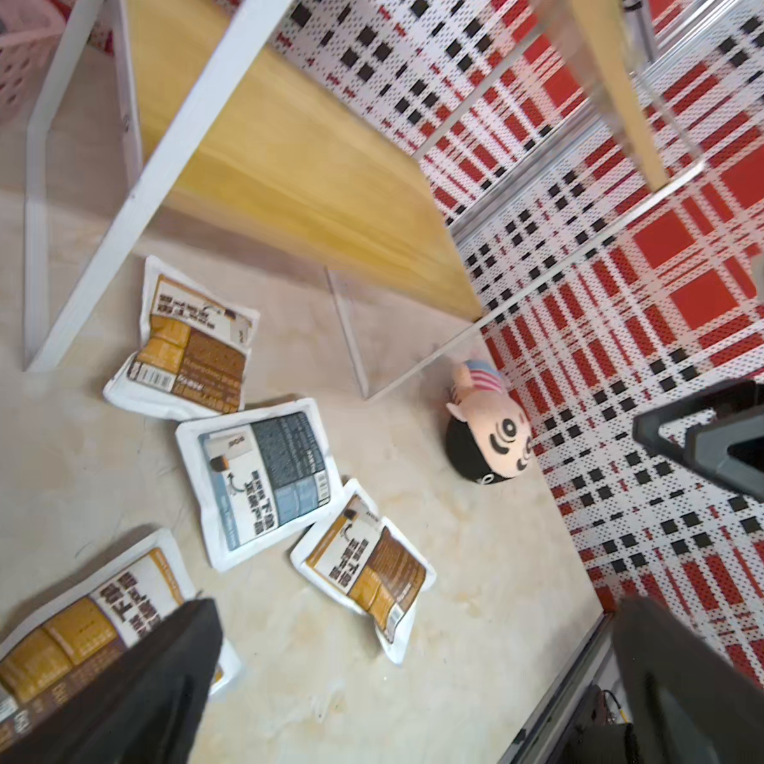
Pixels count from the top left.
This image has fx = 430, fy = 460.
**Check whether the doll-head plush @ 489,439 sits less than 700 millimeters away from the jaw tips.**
yep

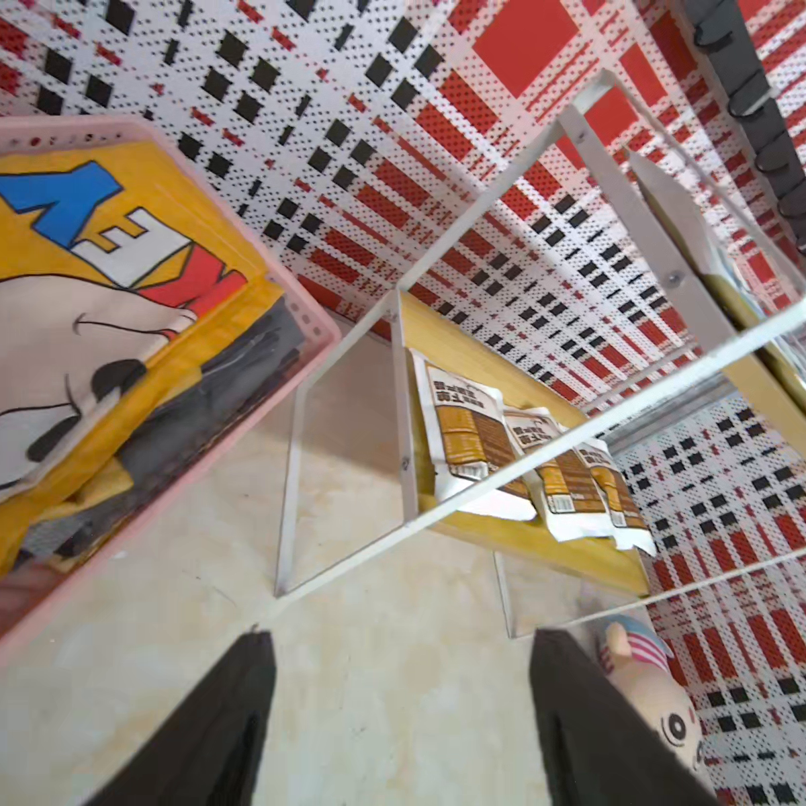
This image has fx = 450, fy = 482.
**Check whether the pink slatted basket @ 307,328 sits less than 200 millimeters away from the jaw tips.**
nope

